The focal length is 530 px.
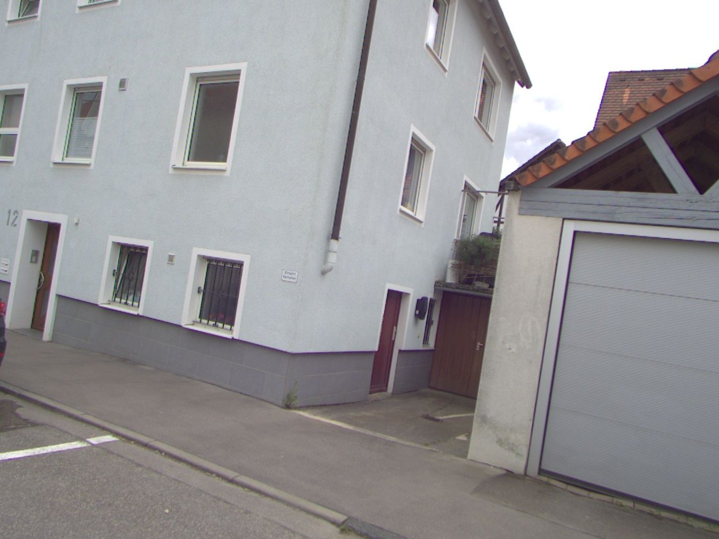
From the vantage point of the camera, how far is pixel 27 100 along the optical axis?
32.4 ft

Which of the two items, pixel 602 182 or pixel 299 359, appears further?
pixel 299 359

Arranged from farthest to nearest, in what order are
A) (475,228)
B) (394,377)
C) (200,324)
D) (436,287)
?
(475,228) > (436,287) > (394,377) > (200,324)

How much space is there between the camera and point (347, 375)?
315 inches

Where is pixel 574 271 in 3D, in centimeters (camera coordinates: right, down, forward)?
(218, 2, 548)

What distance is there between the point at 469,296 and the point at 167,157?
647cm

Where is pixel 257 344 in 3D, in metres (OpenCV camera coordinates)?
(-1.33, 0.95, 6.84)

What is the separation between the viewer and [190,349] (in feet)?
24.3

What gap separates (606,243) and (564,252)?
394mm

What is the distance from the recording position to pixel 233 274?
744 cm

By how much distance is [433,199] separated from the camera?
10.2 m

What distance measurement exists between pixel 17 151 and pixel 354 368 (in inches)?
299

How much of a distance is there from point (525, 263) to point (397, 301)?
4.32 metres

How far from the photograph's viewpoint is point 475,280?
11.0 metres

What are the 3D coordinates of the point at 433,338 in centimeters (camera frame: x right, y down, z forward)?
(159, 143, 1134)

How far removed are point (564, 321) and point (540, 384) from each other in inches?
25.3

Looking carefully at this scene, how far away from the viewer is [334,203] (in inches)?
277

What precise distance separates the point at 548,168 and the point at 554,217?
47cm

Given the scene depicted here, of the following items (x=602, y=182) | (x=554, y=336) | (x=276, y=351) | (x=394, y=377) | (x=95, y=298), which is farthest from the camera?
(x=394, y=377)

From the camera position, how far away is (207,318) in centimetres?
780

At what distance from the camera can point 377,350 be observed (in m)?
8.69

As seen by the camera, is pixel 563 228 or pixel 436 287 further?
pixel 436 287

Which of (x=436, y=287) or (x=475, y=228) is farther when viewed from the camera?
(x=475, y=228)
